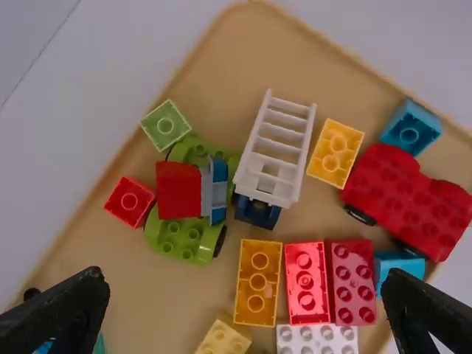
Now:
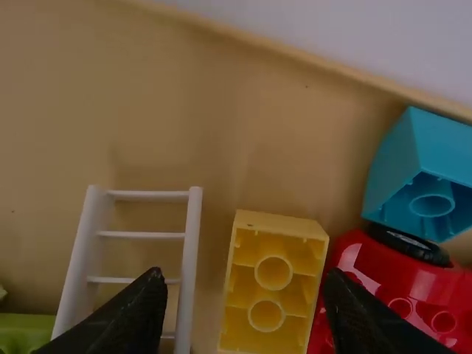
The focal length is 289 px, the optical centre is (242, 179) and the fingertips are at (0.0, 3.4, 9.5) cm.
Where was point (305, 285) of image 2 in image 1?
[349, 154]
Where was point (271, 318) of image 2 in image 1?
[332, 165]
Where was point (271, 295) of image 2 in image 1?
[335, 155]
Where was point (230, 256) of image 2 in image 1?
[322, 131]
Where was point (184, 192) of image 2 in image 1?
[307, 106]
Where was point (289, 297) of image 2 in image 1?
[341, 159]
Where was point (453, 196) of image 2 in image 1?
[418, 132]
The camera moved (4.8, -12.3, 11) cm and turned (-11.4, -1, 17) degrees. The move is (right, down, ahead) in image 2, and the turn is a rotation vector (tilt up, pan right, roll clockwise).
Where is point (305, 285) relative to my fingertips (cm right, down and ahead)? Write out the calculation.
Match in image 1: (349, 154)
Lens distortion: small
Without the rotation = (349, 154) rotated by (11.4, 1, -17) degrees = (339, 61)
Shift in y = 61 - 285 = -224 px
Pixels from centre = 61 - 179 = -118 px
Depth = (focal length * move down - pixels from centre * move ahead) / shift = (289 * (-12.3) - (-118) * 11) / (-224) = (-3554.7 - (-1298)) / (-224) = -2256.7 / (-224) = 10.1 cm
Right of the camera = (x - centre x) * depth / focal length = (305 - 242) * 10.1 / 289 = 2.2 cm
Down from the camera = (y - centre y) * depth / focal length = (285 - 179) * 10.1 / 289 = 3.7 cm
From the fingertips = (right, down, depth) - fingertips = (2.2, 3.7, 10.1) - (0.0, 3.4, 9.5) = (2.2, 0.3, 0.6) cm
Would closing now pinch that exact spot? maybe
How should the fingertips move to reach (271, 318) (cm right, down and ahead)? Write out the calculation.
Match in image 1: (332, 165)
Lens distortion: small
Without the rotation = (332, 165) rotated by (11.4, 1, -17) degrees = (324, 79)
Shift in y = 79 - 318 = -239 px
Pixels from centre = 79 - 179 = -100 px
Depth = (focal length * move down - pixels from centre * move ahead) / shift = (289 * (-12.3) - (-100) * 11) / (-239) = (-3554.7 - (-1100)) / (-239) = -2454.7 / (-239) = 10.3 cm
Right of the camera = (x - centre x) * depth / focal length = (271 - 242) * 10.3 / 289 = 1.0 cm
Down from the camera = (y - centre y) * depth / focal length = (318 - 179) * 10.3 / 289 = 5.0 cm
From the fingertips = (right, down, depth) - fingertips = (1.0, 5.0, 10.3) - (0.0, 3.4, 9.5) = (1.0, 1.6, 0.8) cm
Would closing now pinch that exact spot? maybe
